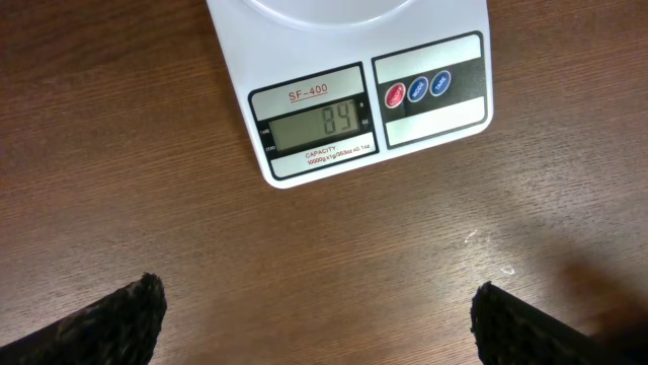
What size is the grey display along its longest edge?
Roughly 51 millimetres.
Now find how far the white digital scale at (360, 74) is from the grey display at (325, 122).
34 millimetres
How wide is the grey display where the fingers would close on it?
Something like 17 millimetres.
